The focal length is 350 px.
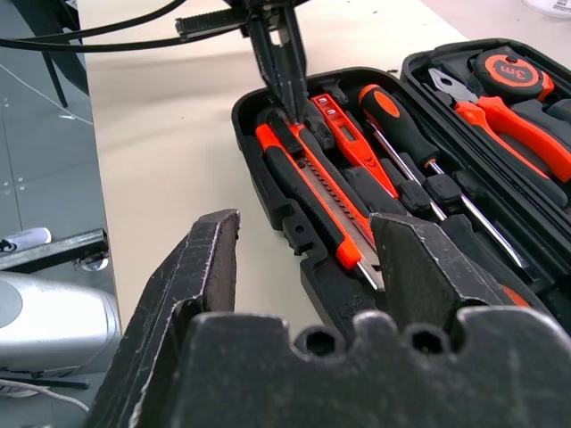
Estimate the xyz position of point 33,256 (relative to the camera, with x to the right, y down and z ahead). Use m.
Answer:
(-0.599, 0.106, 0.844)

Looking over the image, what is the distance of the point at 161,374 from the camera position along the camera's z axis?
65 millimetres

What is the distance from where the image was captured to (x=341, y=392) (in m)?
0.051

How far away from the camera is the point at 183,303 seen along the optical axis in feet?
0.222

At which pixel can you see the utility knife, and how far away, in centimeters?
(312, 183), 21.8 centimeters

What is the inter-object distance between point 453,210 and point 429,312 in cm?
16.8

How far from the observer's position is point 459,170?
0.232 metres

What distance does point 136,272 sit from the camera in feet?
0.654

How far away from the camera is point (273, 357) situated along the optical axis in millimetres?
57

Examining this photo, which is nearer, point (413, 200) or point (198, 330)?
point (198, 330)

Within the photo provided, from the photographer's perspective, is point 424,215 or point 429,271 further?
point 424,215

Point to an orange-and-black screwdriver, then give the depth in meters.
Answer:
(401,125), 0.253 meters

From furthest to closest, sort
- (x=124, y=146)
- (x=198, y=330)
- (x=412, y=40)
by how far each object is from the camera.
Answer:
1. (x=412, y=40)
2. (x=124, y=146)
3. (x=198, y=330)

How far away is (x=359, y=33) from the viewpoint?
377mm

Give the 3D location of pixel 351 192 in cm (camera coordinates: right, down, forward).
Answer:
(4.2, -1.2, 21.6)

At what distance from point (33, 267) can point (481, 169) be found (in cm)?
96.7

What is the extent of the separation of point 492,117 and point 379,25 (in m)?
0.193

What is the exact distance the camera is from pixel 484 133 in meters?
0.248

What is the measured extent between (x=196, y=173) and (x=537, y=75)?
0.949ft
